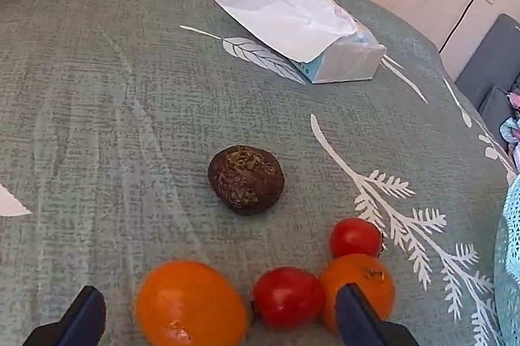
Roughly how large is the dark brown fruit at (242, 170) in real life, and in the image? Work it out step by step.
Real size: about 3.7 cm
Endpoints: (231, 147), (262, 210)
Apparent size = sqrt((262 - 231)^2 + (210 - 147)^2) = 70 px
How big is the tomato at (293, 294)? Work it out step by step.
Real size: about 3.0 cm
Endpoints: (255, 307), (322, 285)
Apparent size = sqrt((322 - 255)^2 + (307 - 285)^2) = 71 px
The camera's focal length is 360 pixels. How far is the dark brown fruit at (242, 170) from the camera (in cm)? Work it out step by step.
Depth = focal length * real size / apparent size = 360 * 3.7 / 70 = 19.0 cm
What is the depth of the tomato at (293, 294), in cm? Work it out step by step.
Depth = focal length * real size / apparent size = 360 * 3.0 / 71 = 15.2 cm
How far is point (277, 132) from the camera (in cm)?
23.0
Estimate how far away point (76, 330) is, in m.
0.086
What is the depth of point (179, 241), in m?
0.165
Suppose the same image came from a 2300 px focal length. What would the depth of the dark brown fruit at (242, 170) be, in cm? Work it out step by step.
Depth = focal length * real size / apparent size = 2300 * 3.7 / 70 = 121.6 cm
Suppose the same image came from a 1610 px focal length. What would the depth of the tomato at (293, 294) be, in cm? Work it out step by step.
Depth = focal length * real size / apparent size = 1610 * 3.0 / 71 = 68.0 cm
